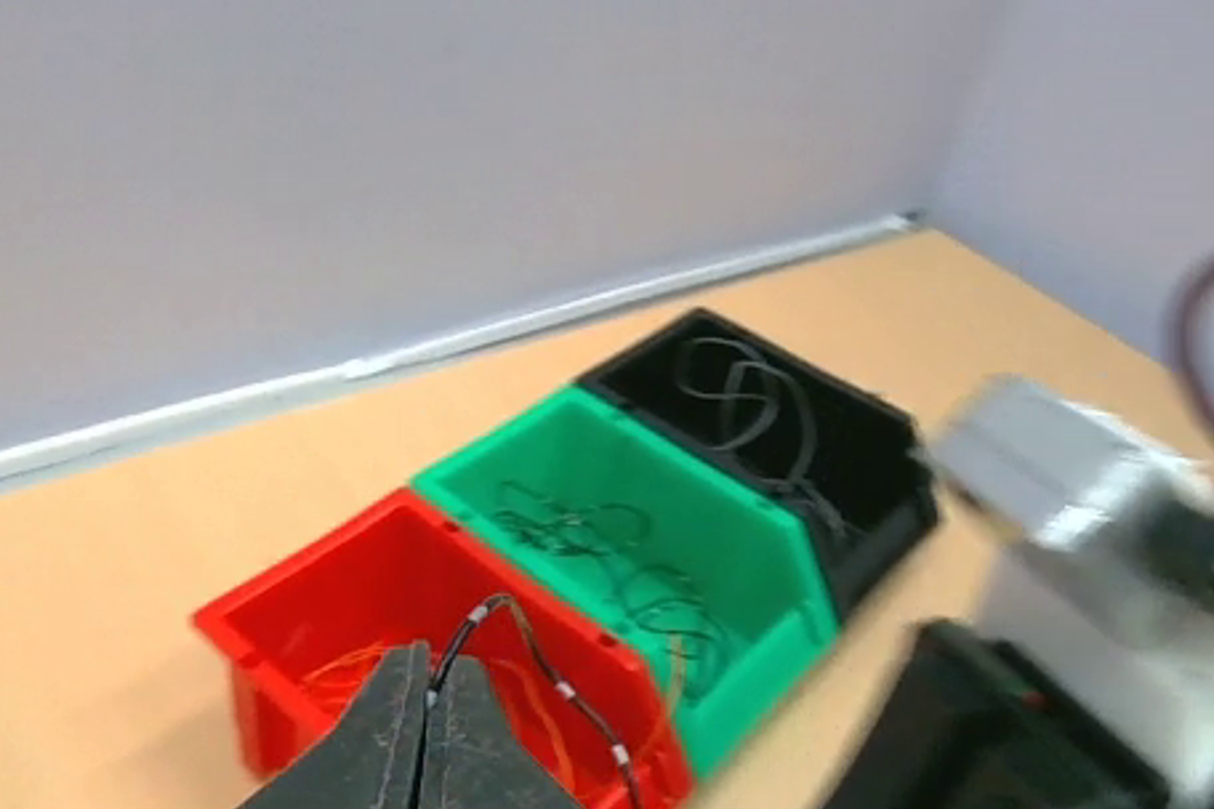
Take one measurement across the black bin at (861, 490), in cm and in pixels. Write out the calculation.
Real size ≈ 17.9 cm
Edge pixels: (664, 327), (911, 550)
Size in the image = √((911 - 664)² + (550 - 327)²) = 333 px
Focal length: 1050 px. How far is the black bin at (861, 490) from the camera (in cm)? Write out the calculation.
Distance from the camera = focal length × real size / size in the image = 1050 × 17.9 / 333 = 56.4 cm
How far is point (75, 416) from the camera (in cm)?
59.5
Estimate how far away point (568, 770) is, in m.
0.462
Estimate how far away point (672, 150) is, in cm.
71.6
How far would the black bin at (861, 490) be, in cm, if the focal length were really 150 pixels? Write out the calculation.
Distance from the camera = focal length × real size / size in the image = 150 × 17.9 / 333 = 8.1 cm
